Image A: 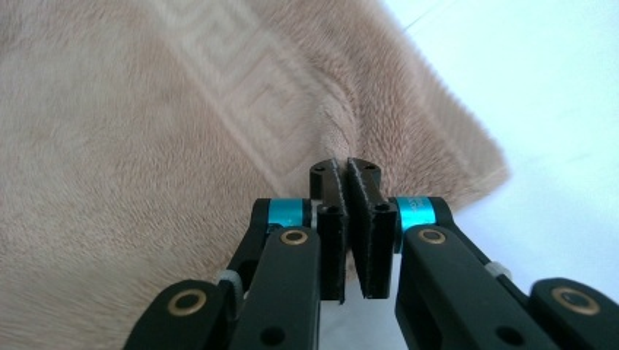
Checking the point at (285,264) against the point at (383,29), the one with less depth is the point at (285,264).
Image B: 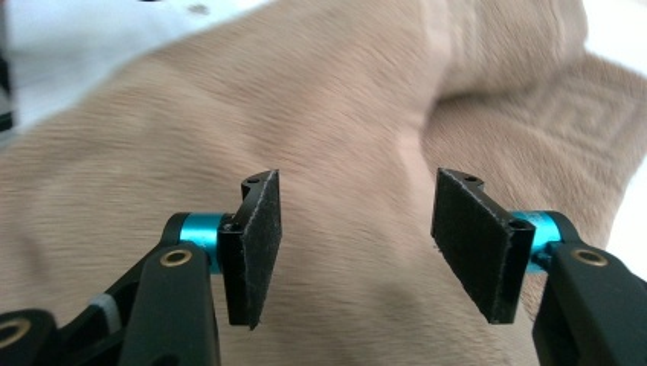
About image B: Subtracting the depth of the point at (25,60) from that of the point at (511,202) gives -4 inches.
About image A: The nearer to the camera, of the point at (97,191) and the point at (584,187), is the point at (584,187).
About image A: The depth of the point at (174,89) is 6 inches.
